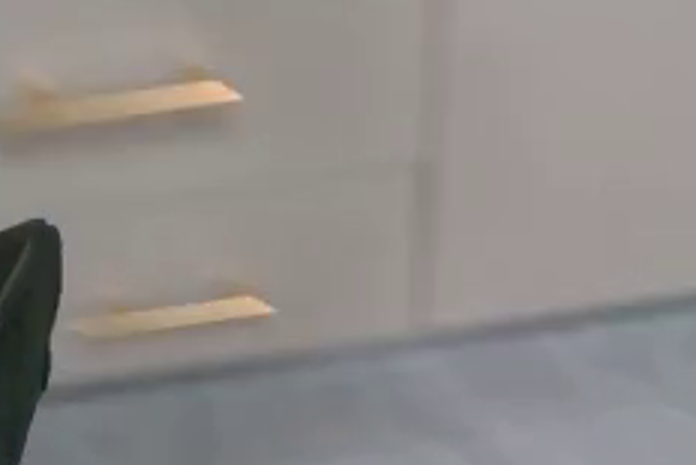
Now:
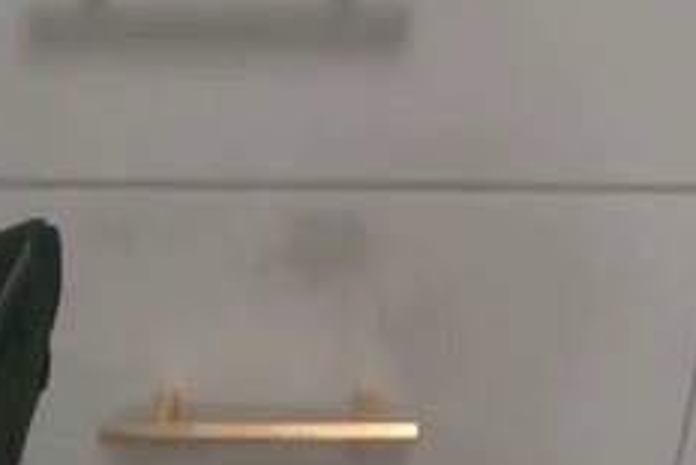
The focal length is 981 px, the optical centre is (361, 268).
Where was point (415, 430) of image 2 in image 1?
[237, 96]
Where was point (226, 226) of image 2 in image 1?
out of view
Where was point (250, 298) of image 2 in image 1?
[82, 0]
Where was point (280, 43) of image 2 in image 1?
out of view
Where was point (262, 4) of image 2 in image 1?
out of view
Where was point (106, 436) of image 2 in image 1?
out of view
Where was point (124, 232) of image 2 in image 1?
out of view
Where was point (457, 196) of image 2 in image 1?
out of view
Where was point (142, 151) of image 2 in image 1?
out of view
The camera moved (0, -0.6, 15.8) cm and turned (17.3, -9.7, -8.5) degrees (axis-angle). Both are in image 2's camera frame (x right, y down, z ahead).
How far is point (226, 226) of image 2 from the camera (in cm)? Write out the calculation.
Match in image 1: out of view, so can't triangulate
Depth ≈ 41.1 cm
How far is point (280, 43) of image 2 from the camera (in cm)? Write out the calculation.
Match in image 1: out of view, so can't triangulate
Depth ≈ 36.3 cm
